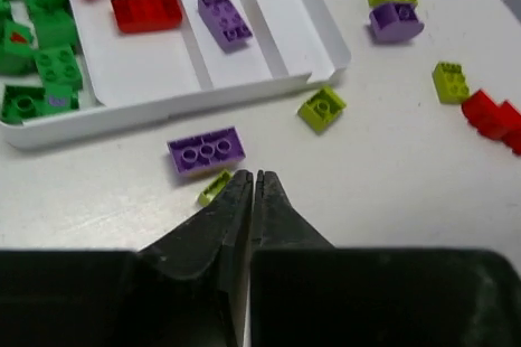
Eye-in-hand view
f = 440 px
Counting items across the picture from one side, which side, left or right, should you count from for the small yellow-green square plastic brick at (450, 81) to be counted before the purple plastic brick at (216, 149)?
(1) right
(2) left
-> (1) right
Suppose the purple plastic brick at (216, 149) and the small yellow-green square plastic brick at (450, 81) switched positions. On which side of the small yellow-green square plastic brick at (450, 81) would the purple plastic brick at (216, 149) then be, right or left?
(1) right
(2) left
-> (1) right
